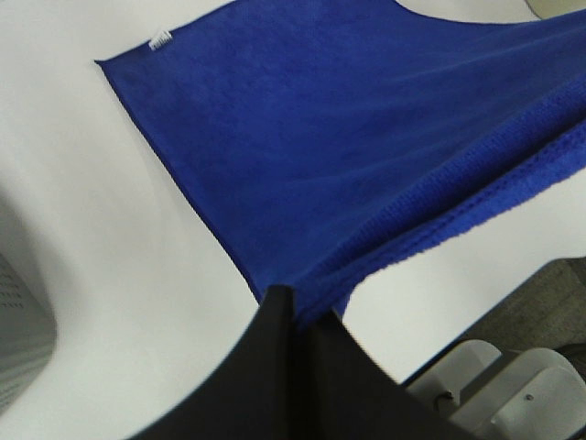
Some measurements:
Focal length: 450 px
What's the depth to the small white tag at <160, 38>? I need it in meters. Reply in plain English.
I'd say 0.490 m.

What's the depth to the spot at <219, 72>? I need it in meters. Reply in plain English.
I'd say 0.490 m.

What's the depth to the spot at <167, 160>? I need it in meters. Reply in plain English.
I'd say 0.459 m.

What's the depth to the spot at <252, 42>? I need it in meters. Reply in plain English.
I'd say 0.504 m.

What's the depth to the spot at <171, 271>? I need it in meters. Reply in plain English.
I'd say 0.437 m.

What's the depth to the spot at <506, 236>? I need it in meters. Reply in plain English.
I'd say 0.496 m.

